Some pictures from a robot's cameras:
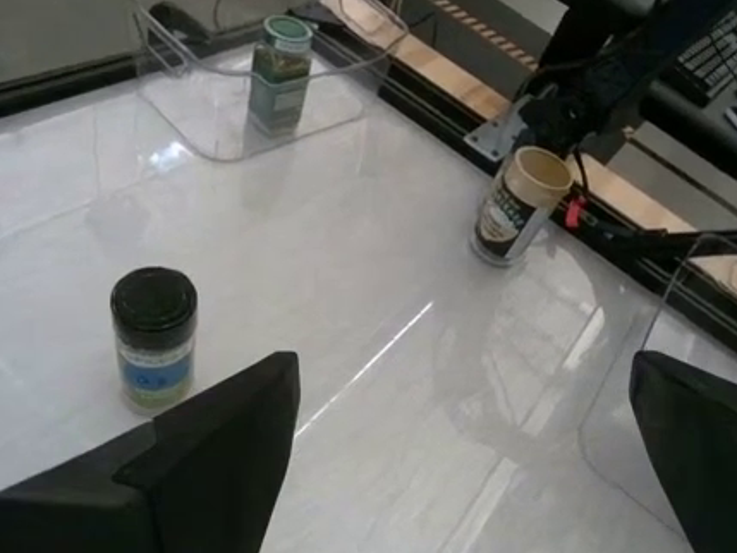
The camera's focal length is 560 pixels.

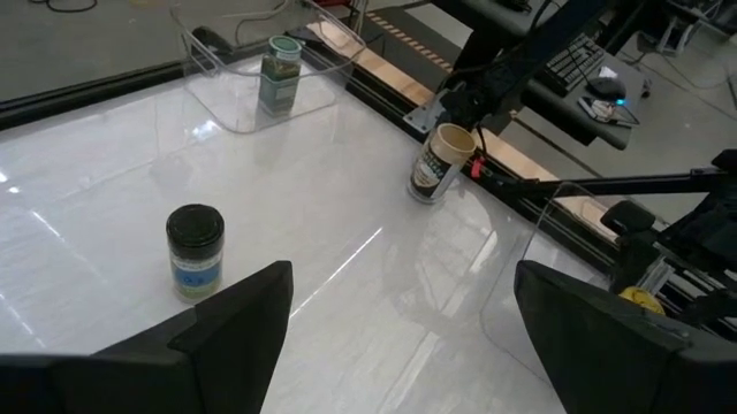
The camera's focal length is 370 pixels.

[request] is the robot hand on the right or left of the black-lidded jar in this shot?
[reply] right
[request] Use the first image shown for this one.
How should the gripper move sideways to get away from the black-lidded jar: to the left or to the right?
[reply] right
